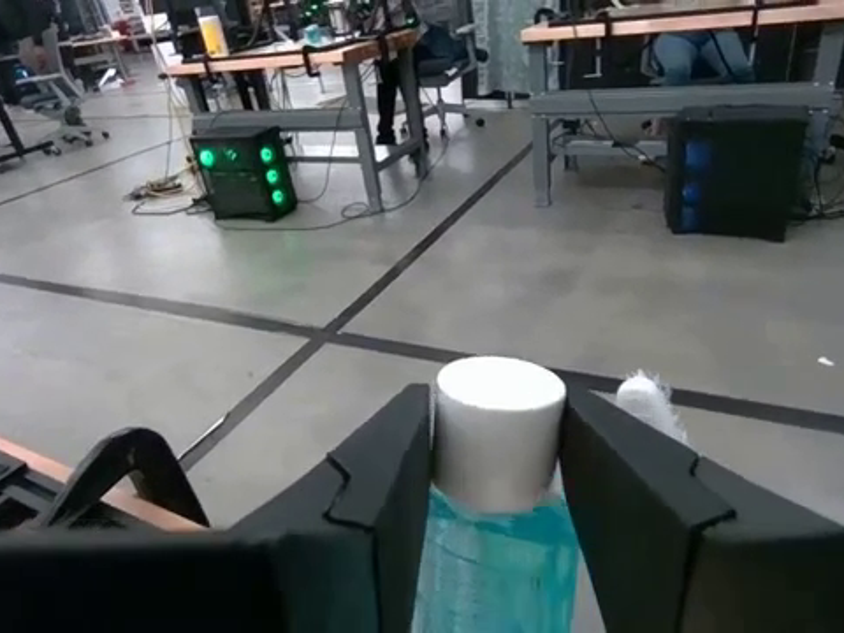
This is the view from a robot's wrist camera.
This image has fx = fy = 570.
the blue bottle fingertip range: 1.3 inches.
